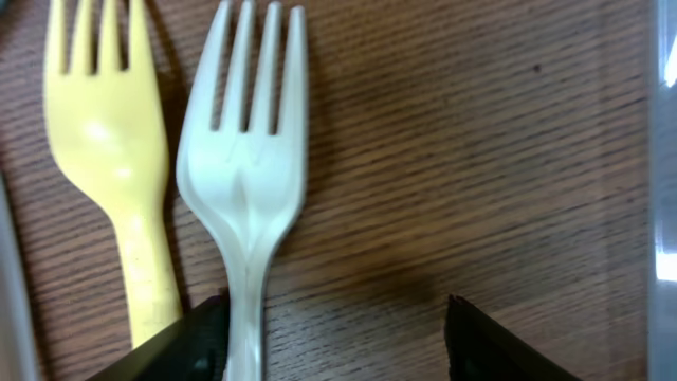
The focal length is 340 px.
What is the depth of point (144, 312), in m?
0.09
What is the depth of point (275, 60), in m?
0.08
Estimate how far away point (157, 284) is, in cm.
9.0
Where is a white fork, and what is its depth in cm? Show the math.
Position in the image: (240, 168)
Edge pixels: (179, 189), (304, 192)
Apparent span = sqrt((304 - 179)^2 + (192 - 189)^2) = 125 px
Actual span: about 3.1 cm
Distance from the camera = focal length * actual span / apparent span = 340 * 3.1 / 125 = 8.4 cm
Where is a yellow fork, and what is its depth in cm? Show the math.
Position in the image: (107, 138)
Edge pixels: (68, 177), (167, 161)
Apparent span = sqrt((167 - 68)^2 + (177 - 161)^2) = 100 px
Actual span: about 2.3 cm
Distance from the camera = focal length * actual span / apparent span = 340 * 2.3 / 100 = 7.8 cm
